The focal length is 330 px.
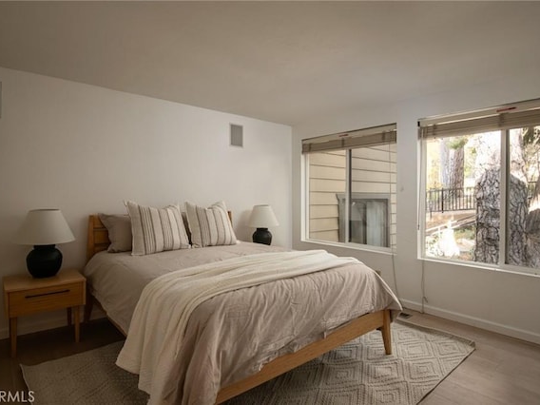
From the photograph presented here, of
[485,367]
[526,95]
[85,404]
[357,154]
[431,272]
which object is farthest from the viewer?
[357,154]

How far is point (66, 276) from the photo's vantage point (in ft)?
9.26

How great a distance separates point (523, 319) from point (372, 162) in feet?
7.33

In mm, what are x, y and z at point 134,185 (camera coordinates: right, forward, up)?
(-1439, 3522, 177)

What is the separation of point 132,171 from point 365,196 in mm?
2814

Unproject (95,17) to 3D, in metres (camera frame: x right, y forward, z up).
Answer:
(-1.07, 2.03, 1.13)

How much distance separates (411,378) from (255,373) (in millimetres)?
1171

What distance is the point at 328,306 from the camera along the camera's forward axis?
2.10m

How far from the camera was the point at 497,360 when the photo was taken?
8.00 ft

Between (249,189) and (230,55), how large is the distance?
219 centimetres

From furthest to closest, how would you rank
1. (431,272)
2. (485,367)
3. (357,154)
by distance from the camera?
(357,154)
(431,272)
(485,367)

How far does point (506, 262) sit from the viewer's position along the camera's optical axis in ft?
10.0

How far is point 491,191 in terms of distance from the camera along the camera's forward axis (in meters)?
3.16

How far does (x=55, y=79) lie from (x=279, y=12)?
2301 millimetres

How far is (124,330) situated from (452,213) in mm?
3230

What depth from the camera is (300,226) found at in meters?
4.90

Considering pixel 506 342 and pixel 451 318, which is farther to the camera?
pixel 451 318

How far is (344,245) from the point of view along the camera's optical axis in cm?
439

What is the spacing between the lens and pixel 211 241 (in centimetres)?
343

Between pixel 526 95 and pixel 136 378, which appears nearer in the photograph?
pixel 136 378

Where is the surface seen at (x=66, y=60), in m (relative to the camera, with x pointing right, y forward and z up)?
(-1.63, 2.65, 1.13)

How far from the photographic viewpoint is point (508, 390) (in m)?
2.07

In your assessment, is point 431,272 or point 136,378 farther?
point 431,272
